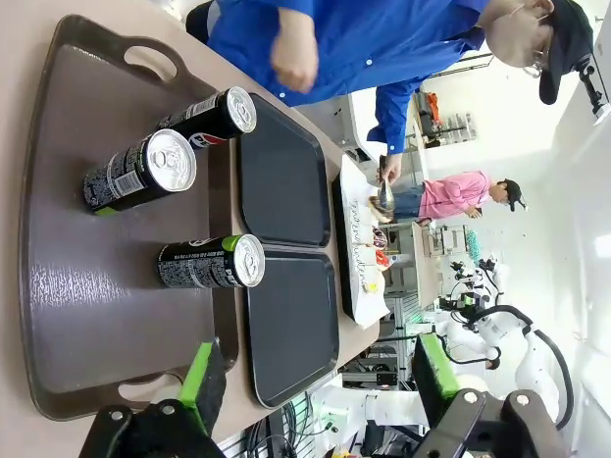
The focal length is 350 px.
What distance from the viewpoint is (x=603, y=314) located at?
2.638m

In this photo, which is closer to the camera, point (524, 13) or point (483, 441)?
point (483, 441)

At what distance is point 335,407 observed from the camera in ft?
3.594

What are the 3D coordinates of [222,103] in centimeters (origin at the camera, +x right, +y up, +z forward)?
(-8.4, 12.6, 33.4)

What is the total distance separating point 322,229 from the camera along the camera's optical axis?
0.802 m

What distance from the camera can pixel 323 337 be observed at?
29.22 inches

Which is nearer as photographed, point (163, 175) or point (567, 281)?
point (163, 175)

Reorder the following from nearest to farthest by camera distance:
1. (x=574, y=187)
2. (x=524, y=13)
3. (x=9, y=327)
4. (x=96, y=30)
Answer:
(x=9, y=327) < (x=96, y=30) < (x=524, y=13) < (x=574, y=187)

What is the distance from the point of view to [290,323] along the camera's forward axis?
24.65 inches

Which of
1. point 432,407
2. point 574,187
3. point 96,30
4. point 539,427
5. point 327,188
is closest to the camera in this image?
point 539,427

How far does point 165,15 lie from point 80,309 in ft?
1.312

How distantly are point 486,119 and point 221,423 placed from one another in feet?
16.000

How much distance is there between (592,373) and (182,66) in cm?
416.7

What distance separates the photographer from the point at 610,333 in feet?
8.058

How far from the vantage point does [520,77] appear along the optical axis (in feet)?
12.730

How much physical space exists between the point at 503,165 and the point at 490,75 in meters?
1.309

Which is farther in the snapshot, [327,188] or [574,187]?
[574,187]

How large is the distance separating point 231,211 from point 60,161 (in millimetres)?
243

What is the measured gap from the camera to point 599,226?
2.838 m

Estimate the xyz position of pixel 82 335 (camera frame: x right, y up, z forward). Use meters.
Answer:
(-0.209, -0.097, 0.276)

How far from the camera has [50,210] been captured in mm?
264

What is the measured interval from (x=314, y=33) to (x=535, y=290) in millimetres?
4375

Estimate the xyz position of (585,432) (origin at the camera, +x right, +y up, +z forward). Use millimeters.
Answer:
(2982, -2128, 2425)
